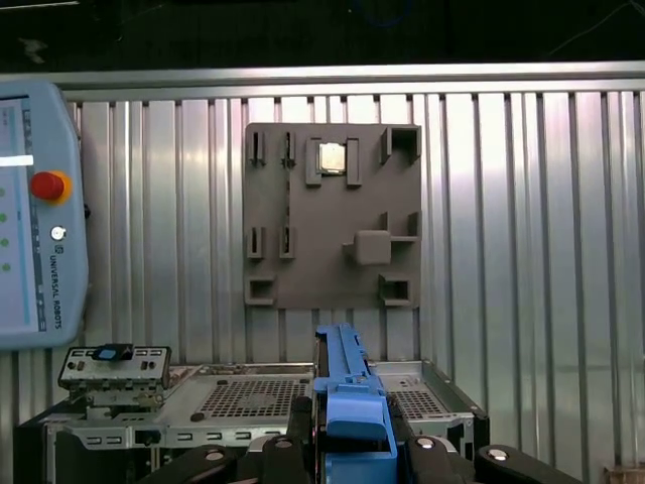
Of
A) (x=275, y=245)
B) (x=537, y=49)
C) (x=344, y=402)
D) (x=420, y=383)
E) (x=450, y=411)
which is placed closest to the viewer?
(x=344, y=402)

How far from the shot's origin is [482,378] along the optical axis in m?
0.471

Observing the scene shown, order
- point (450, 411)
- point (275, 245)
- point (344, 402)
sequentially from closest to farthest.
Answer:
1. point (344, 402)
2. point (450, 411)
3. point (275, 245)

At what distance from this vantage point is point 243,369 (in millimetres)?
442

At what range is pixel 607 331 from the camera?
0.473 meters

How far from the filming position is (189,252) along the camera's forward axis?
1.547 feet

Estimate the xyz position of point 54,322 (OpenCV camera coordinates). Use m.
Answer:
(-0.291, 0.082, 0.429)

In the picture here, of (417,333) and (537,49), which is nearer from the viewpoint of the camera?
(417,333)

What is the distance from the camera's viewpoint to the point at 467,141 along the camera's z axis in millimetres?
479

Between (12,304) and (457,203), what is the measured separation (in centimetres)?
51.8

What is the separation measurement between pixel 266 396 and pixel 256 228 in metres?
0.181

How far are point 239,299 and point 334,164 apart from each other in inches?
7.57

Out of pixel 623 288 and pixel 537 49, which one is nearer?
pixel 623 288

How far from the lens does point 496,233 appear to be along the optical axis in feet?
1.562

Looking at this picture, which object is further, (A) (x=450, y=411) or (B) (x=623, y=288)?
(B) (x=623, y=288)

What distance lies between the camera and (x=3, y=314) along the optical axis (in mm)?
436

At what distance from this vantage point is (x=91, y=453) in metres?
0.367

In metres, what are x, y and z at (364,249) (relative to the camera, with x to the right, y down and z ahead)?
(0.034, 0.002, 0.329)

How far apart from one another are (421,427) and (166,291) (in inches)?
12.64

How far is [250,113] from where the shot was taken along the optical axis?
47.6 centimetres

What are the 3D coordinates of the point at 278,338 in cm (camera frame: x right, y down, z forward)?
(-5.2, 10.8, 46.9)

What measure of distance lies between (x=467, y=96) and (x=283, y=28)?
1.031 m

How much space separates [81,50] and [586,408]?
1.617m
